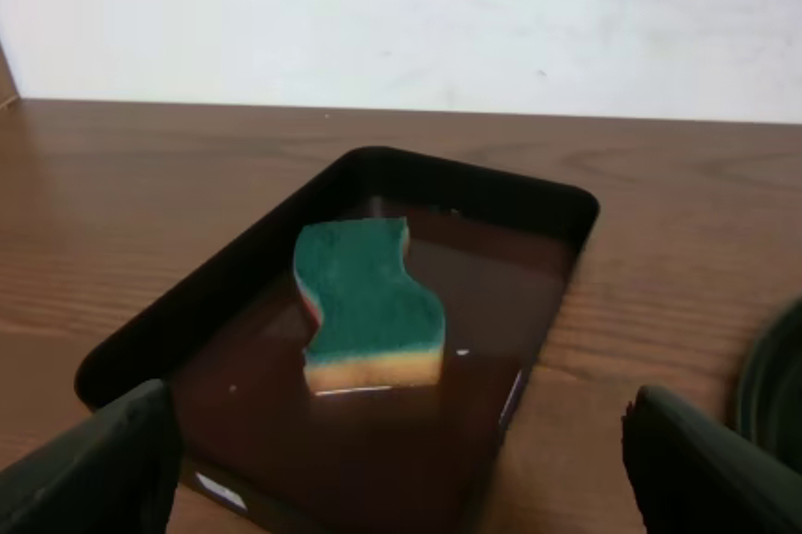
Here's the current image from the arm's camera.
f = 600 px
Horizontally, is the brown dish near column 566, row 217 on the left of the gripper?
no
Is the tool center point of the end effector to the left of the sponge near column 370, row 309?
no
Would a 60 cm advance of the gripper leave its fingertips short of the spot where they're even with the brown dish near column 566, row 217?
no
